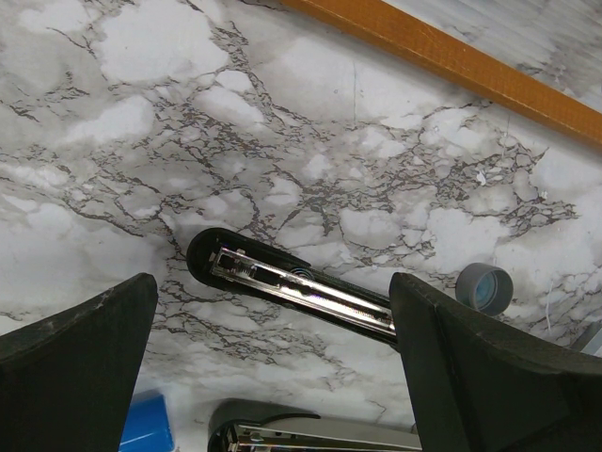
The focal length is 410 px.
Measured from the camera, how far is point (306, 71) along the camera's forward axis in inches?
8.52

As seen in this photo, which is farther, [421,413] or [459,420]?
[421,413]

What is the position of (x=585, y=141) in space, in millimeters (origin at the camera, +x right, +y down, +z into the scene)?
(179, -53, 257)

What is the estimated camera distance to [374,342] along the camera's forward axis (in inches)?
9.81

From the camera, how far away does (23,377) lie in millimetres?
72

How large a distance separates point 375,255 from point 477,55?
0.123 m

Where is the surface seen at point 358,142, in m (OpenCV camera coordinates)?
(0.033, -0.047, 0.231)

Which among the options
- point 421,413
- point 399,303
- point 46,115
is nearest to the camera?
point 421,413

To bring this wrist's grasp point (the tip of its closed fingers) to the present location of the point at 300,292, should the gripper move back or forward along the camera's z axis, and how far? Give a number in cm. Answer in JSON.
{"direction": "forward", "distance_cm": 5.3}

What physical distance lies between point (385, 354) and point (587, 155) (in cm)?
20.1

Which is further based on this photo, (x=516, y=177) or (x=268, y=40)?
(x=516, y=177)

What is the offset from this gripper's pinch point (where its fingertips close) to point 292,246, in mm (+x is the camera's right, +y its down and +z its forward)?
(5, -9, 76)

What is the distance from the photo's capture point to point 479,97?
0.253 metres

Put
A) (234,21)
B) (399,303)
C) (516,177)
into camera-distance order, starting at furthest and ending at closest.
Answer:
(516,177)
(234,21)
(399,303)

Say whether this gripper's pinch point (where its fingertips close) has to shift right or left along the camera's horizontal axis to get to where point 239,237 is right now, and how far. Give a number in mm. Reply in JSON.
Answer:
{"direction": "left", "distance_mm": 20}

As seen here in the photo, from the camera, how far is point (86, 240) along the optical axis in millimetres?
191

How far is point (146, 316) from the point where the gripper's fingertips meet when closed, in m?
0.046

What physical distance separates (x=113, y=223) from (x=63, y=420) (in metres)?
0.124

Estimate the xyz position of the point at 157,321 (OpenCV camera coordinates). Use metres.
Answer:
(-0.073, 0.049, 0.206)

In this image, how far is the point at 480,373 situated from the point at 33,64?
0.207 meters

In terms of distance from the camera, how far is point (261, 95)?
21.0cm

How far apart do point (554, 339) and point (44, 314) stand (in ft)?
1.081

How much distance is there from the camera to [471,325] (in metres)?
0.095

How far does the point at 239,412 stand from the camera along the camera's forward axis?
212mm

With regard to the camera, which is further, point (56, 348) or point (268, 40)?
point (268, 40)

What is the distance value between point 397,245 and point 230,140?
115mm

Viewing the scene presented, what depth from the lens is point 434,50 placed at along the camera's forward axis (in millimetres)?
212
